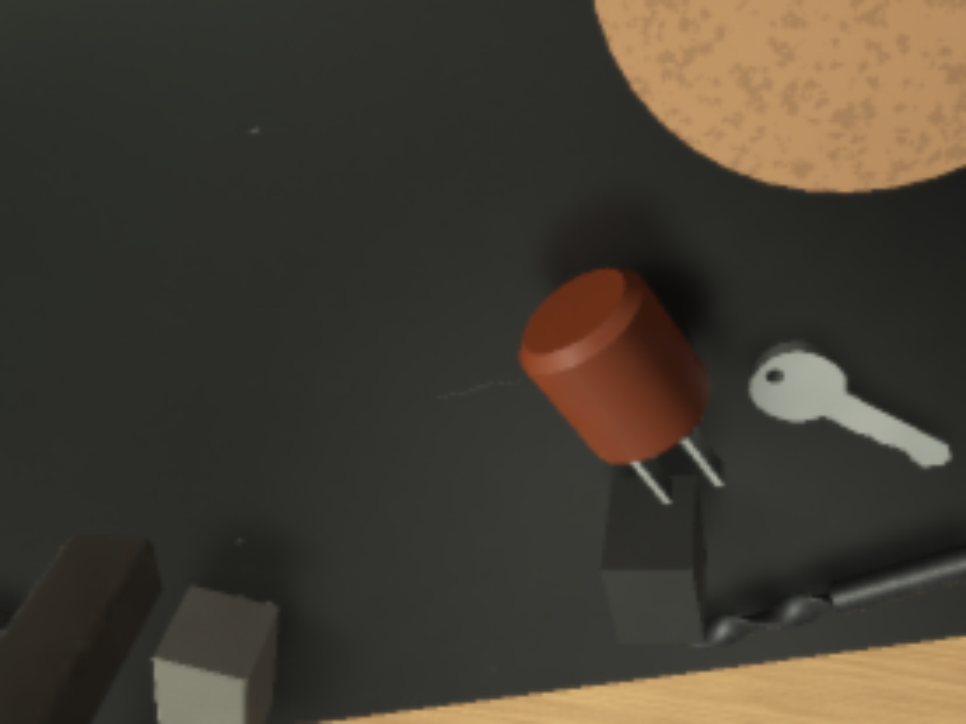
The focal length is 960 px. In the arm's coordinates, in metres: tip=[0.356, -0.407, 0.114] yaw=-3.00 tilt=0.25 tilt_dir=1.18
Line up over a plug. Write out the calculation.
Plug: at (621, 372)
Where the gripper would land: (713, 119)
Gap right in the image ≈ -0.012 m
Gap up in the image ≈ -0.042 m
Image right, in the arm's axes = (cos(yaw), sin(yaw)) = (cos(-3.00), sin(-3.00)) = (-0.990, -0.141)
Image up, in the arm's axes = (-sin(yaw), cos(yaw)) = (0.141, -0.990)
Move = gap right × image right + gap up × image up = -0.012 × (-0.990, -0.141) + (-0.042) × (0.141, -0.990) = (0.006, 0.043) m
Goal = tip + move = (0.356, -0.407) + (0.006, 0.043) = (0.362, -0.364) m
Length of the move = √(0.006² + 0.043²) = 0.043 m
Already lined up (within 0.02 m)? 0.043 ≥ 0.02, so no
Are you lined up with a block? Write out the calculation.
Block: at (215, 676)
Where the gripper would land: (713, 119)
Gap right in the image ≈ -0.119 m
Gap up in the image ≈ -0.176 m
Image right, in the arm's axes = (cos(yaw), sin(yaw)) = (cos(-3.00), sin(-3.00)) = (-0.990, -0.141)
Image up, in the arm's axes = (-sin(yaw), cos(yaw)) = (0.141, -0.990)
Move = gap right × image right + gap up × image up = -0.119 × (-0.990, -0.141) + (-0.176) × (0.141, -0.990) = (0.093, 0.191) m
Goal = tip + move = (0.356, -0.407) + (0.093, 0.191) = (0.449, -0.216) m
Length of the move = √(0.093² + 0.191²) = 0.212 m
Lined up (within 0.02 m)? 0.212 ≥ 0.02, so no
